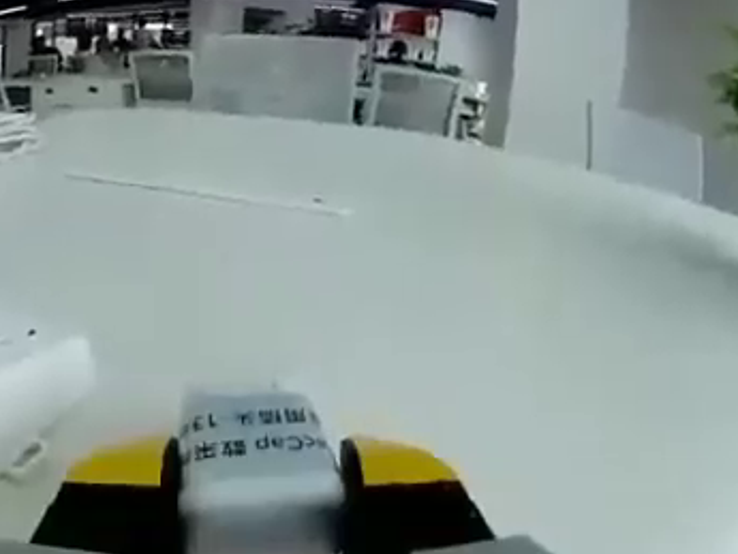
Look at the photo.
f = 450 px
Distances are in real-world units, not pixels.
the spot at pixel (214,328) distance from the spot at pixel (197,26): 510.2 cm
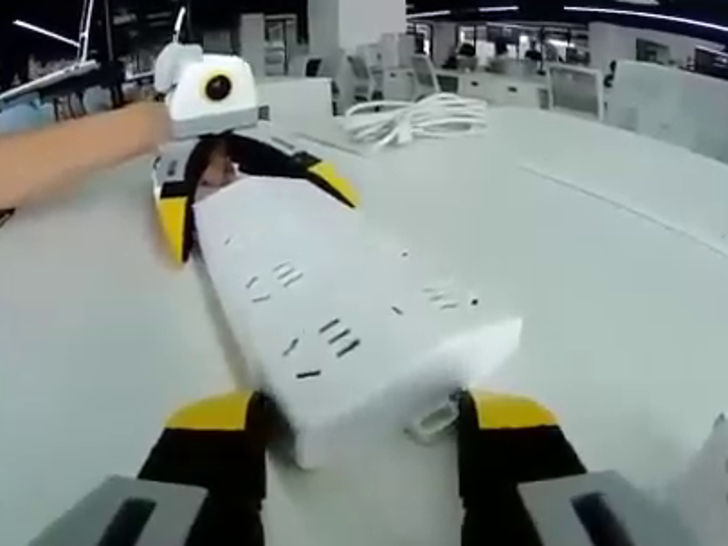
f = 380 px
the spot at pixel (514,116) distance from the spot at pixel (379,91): 339.3 cm
